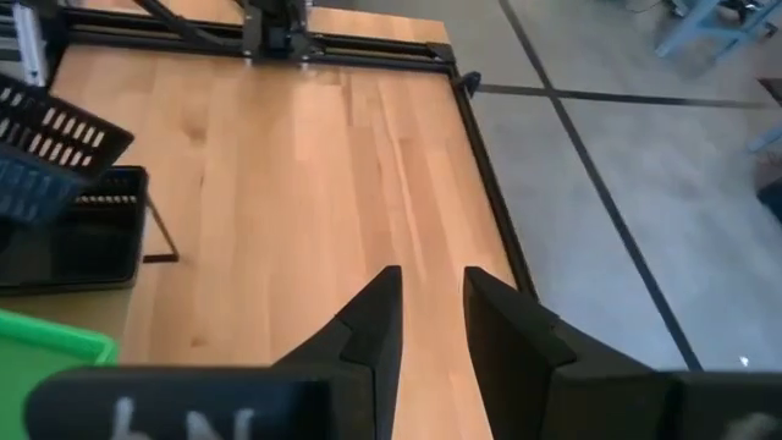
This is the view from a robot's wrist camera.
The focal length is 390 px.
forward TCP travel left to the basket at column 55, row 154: 22.1 centimetres.
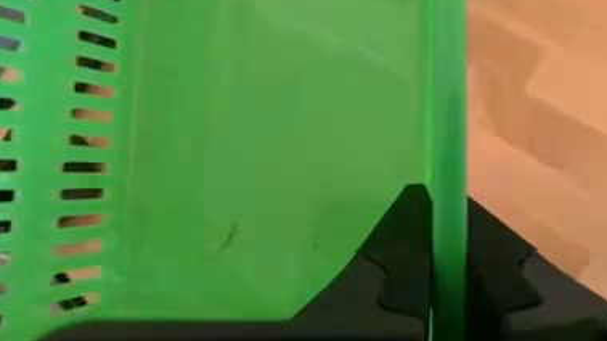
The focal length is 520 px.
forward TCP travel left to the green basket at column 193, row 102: 8.6 centimetres.
